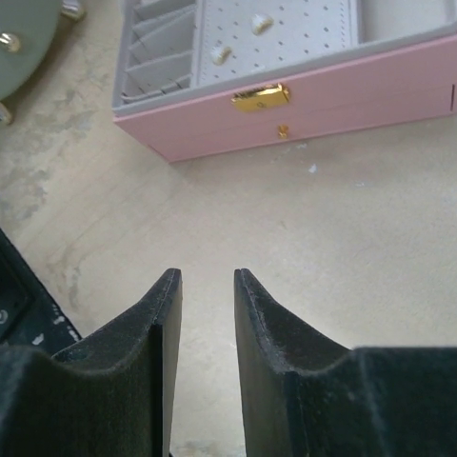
[INFO] sideways offset of the pink box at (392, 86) from fingertips: Right 0.110 meters
[INFO] the pink box z distance from camera: 0.246 meters
